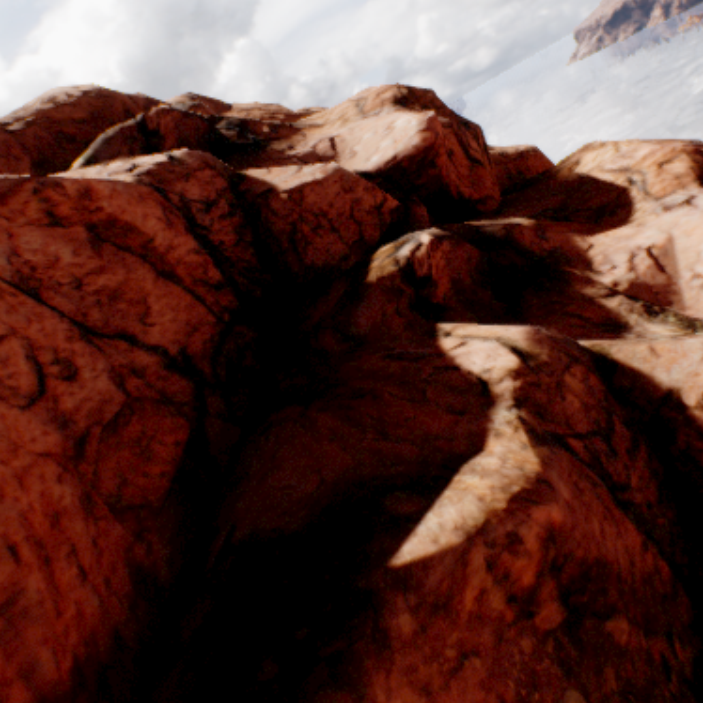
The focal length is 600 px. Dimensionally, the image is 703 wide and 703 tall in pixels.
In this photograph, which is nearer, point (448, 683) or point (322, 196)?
point (448, 683)

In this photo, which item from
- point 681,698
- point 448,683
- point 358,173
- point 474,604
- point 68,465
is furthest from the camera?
point 358,173

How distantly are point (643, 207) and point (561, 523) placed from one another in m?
17.0

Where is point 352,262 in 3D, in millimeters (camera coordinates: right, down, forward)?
(71, -3487, 22379)

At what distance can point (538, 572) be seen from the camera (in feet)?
34.1

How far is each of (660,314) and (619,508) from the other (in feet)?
24.7

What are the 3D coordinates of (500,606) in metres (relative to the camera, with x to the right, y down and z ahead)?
(2.39, 3.95, 10.00)

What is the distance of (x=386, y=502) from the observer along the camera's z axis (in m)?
11.5

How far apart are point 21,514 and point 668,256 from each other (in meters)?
20.3

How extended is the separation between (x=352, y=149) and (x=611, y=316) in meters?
15.1

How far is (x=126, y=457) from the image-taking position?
1474 cm

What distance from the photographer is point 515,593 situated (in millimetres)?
10159

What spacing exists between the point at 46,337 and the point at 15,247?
310 cm

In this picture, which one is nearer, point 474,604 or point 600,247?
point 474,604

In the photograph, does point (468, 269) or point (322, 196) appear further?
point (322, 196)

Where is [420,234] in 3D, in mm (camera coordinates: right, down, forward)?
(2373, -4119, 20134)

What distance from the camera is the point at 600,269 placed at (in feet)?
68.4

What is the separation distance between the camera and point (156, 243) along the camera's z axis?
19.6 metres

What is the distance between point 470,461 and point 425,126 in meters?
18.1

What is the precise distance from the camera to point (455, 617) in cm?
951

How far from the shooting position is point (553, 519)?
1060 cm

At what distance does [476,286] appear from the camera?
20499 mm

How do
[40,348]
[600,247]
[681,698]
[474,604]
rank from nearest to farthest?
[474,604], [681,698], [40,348], [600,247]
